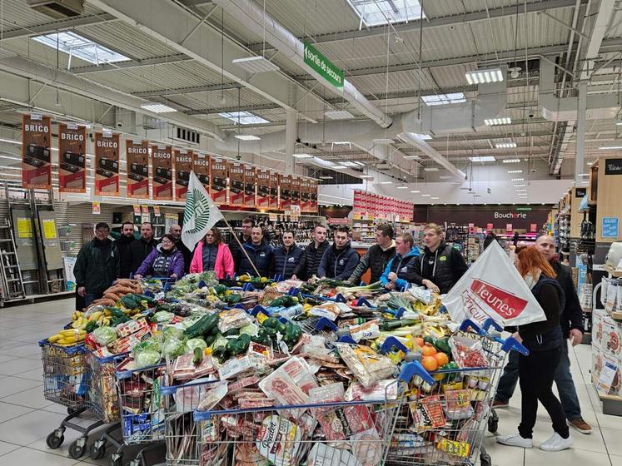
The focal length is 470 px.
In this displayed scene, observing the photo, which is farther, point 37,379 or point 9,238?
point 9,238

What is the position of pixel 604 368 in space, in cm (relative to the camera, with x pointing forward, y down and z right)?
(461, 133, 288)

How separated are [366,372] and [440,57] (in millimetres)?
10376

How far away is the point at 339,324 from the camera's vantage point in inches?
126

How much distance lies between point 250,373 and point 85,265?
529 centimetres

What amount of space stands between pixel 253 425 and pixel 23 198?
10.7m

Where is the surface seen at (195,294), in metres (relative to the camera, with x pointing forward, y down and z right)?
(4.24, 0.55, -1.05)

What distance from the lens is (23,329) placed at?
7.78m

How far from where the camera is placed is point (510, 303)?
10.1 ft

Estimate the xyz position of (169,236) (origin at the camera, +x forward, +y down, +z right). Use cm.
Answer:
(650, 5, -196)

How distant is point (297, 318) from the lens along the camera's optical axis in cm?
324

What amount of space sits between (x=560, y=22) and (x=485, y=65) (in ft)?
10.1

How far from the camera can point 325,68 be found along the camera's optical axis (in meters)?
7.71

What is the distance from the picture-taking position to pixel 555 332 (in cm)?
339

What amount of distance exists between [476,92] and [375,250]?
10021mm

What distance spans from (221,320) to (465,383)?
5.06ft

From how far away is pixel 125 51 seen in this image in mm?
10711

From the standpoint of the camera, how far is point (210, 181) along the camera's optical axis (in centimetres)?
1030

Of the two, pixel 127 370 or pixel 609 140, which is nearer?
pixel 127 370

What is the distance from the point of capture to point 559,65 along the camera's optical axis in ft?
37.3

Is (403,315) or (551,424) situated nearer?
(403,315)

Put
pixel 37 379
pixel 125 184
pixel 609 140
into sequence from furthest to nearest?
pixel 609 140 > pixel 125 184 > pixel 37 379

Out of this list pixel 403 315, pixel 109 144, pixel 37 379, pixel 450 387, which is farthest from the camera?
pixel 109 144
